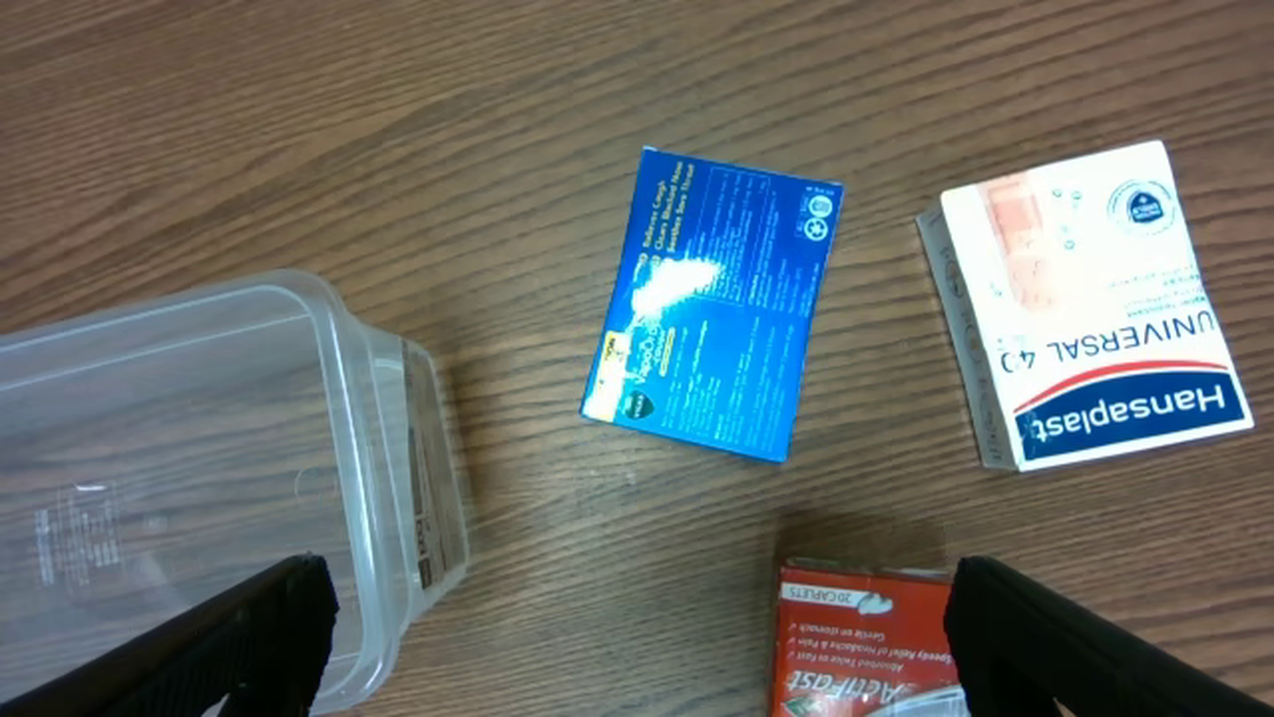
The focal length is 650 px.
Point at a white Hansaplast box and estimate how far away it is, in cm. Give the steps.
Position in the image: (1081, 317)
Edges: (1043, 168), (1121, 453)
Size in pixels = sqrt((1121 - 1043)^2 + (453 - 168)^2) = 295 px
True size: about 10.6 cm
Distance from the camera = focal length * true size / size in pixels = 650 * 10.6 / 295 = 23.4 cm
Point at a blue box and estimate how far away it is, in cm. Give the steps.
Position in the image: (731, 226)
Edges: (682, 439), (740, 169)
Size in pixels = sqrt((740 - 682)^2 + (439 - 169)^2) = 276 px
True size: about 11.0 cm
Distance from the camera = focal length * true size / size in pixels = 650 * 11.0 / 276 = 25.9 cm
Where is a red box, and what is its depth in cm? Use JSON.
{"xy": [864, 664], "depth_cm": 23.0}
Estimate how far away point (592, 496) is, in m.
0.280
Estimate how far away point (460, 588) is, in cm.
28.3
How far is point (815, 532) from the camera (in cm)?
26.8
